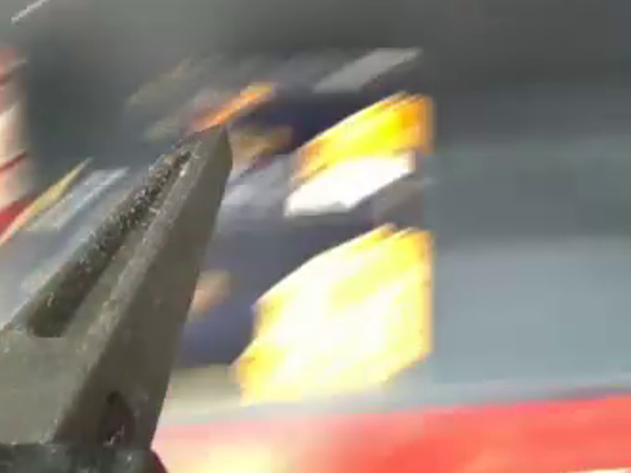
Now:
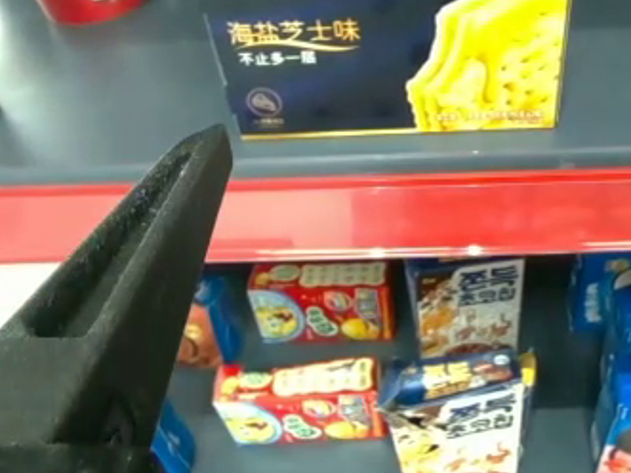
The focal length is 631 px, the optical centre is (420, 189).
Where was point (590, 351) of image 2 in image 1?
out of view
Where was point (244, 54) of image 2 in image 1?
hidden
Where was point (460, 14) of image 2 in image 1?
[303, 277]
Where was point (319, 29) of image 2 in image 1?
hidden
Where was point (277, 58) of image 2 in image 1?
hidden
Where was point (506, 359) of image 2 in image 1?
out of view
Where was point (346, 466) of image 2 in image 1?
out of view
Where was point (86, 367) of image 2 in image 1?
on the gripper
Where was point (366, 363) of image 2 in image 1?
out of view
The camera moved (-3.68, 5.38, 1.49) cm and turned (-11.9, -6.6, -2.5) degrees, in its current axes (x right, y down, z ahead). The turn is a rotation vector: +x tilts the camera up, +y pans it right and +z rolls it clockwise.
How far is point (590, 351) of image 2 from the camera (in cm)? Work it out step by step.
Same point in image 1: out of view, so can't triangulate
Depth: about 66.8 cm
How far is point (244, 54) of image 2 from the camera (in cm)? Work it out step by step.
Same point in image 1: hidden, so can't triangulate
Depth: about 28.5 cm
